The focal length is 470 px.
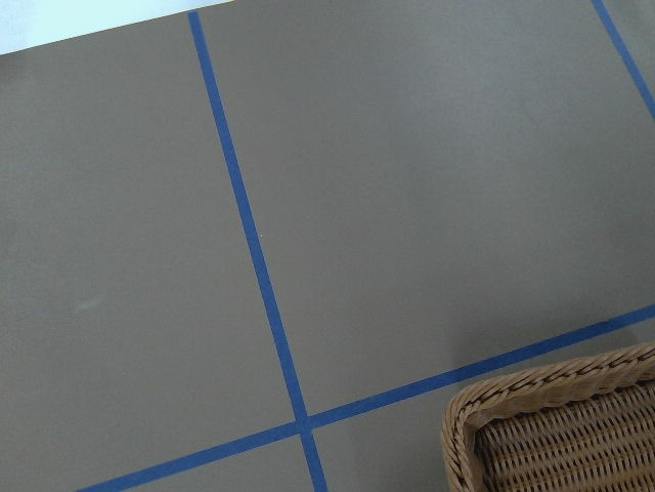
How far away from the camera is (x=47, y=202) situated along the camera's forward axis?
1.389 feet

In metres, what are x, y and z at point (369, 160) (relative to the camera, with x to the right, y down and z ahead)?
(0.039, -0.081, 0.441)

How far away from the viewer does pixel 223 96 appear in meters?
0.452

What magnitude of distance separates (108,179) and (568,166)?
424 millimetres

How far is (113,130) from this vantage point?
44.1 centimetres

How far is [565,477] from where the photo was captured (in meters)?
0.366

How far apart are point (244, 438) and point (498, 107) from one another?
377mm

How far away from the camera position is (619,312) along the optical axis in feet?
1.353

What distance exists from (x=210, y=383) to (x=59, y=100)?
30.1 cm

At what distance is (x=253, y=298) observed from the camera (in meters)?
0.407

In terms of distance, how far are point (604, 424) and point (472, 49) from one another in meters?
0.359

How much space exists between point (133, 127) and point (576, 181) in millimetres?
415

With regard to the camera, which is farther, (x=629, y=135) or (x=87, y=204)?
(x=629, y=135)

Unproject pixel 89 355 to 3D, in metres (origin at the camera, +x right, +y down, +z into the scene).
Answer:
(-0.197, 0.089, 0.393)

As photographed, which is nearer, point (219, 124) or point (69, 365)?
point (69, 365)

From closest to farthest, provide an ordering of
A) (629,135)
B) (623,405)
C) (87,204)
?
(623,405)
(87,204)
(629,135)

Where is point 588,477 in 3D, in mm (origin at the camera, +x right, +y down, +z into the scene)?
(202, 177, 366)

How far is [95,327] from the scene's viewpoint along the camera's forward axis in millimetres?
399

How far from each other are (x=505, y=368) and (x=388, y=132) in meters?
0.234

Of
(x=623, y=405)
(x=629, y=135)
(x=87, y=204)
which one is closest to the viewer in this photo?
(x=623, y=405)

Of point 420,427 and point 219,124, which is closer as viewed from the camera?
point 420,427

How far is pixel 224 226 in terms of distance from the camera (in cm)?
42.2

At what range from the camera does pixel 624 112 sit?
18.09 inches
